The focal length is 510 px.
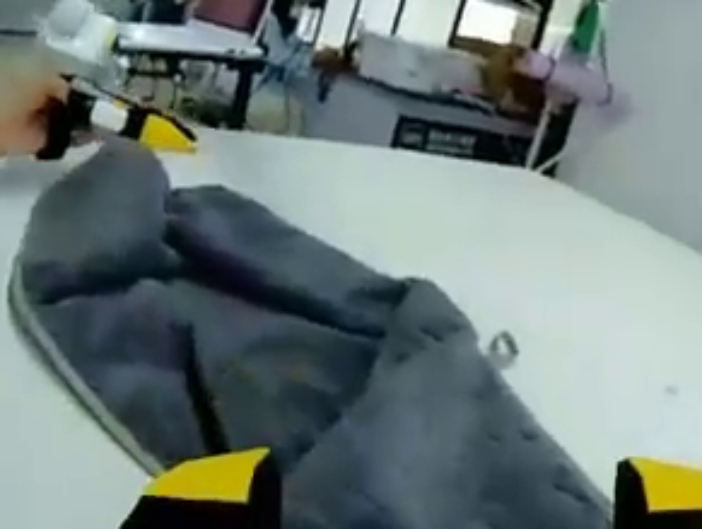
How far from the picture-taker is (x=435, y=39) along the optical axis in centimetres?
468.2

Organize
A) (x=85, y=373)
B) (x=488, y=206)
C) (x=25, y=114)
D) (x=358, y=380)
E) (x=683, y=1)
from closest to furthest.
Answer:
(x=85, y=373)
(x=358, y=380)
(x=25, y=114)
(x=488, y=206)
(x=683, y=1)

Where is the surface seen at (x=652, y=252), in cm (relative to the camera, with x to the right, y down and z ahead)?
(50.1, -1.5, 74.9)

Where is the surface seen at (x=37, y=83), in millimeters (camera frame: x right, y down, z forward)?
(-287, -151, 373)

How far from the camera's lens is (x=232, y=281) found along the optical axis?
340 mm

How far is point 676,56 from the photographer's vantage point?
2.109 meters

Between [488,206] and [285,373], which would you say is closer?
[285,373]

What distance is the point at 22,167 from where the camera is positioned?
465 millimetres

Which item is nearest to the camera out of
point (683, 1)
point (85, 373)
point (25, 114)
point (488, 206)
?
point (85, 373)

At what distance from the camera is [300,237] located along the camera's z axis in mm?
446

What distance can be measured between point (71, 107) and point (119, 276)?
8.09 inches

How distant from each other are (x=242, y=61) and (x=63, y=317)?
71.2 centimetres

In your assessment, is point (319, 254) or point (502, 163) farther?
point (502, 163)

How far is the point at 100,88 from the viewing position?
408mm

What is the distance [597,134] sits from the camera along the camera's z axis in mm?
2534

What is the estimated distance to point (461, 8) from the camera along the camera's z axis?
14.259ft

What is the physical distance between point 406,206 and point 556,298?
234mm

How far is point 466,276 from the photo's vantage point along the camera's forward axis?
1.559 ft

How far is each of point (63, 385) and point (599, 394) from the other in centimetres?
33.8

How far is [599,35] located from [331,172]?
2.163 metres

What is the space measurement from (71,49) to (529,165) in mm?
2489

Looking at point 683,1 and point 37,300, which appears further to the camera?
point 683,1

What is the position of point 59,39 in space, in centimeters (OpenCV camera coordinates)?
(-27.2, -19.1, 37.3)
